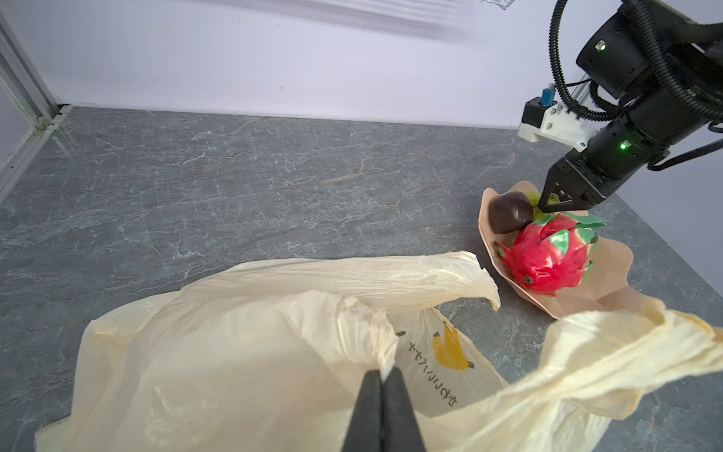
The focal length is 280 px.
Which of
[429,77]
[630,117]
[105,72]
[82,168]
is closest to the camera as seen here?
[630,117]

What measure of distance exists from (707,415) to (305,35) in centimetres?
82.1

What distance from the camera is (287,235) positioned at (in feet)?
1.364

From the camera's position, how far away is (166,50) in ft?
1.675

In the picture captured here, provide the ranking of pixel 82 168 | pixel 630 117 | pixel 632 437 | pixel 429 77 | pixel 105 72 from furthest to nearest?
pixel 429 77 > pixel 105 72 > pixel 82 168 > pixel 632 437 > pixel 630 117

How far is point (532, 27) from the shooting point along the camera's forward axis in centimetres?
61.3

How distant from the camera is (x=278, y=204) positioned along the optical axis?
45.1 cm

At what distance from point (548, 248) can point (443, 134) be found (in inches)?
15.82

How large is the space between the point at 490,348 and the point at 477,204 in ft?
0.866

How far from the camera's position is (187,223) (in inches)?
15.88

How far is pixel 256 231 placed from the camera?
41.3 centimetres

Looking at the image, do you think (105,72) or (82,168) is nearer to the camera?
(82,168)

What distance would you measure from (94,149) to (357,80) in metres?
0.473

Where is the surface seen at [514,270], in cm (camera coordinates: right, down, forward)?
(21.8, 5.9, 38.5)

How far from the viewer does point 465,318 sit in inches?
14.85

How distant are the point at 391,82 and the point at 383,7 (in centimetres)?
13.4

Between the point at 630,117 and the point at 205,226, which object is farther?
the point at 205,226

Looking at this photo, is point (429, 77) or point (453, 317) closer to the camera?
point (453, 317)

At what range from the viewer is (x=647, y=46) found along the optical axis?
9.51 inches

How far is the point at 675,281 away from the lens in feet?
1.608

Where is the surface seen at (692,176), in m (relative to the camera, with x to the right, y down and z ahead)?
(0.678, -0.095, 0.537)

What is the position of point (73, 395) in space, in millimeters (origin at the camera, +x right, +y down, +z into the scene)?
(-262, 144, 270)

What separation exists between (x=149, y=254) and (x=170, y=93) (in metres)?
0.343
